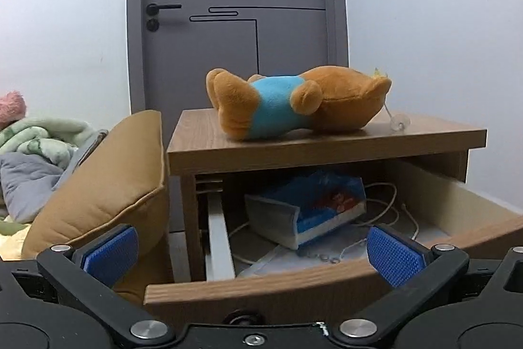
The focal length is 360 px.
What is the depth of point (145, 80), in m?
1.359
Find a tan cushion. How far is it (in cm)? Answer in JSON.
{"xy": [107, 186], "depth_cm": 31.5}
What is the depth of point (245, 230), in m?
0.488
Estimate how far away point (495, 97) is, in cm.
78.5
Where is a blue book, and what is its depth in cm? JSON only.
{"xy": [307, 209], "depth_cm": 43.8}
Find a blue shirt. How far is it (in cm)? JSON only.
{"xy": [274, 108], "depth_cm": 36.0}
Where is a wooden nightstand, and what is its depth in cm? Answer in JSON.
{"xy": [434, 135], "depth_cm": 39.4}
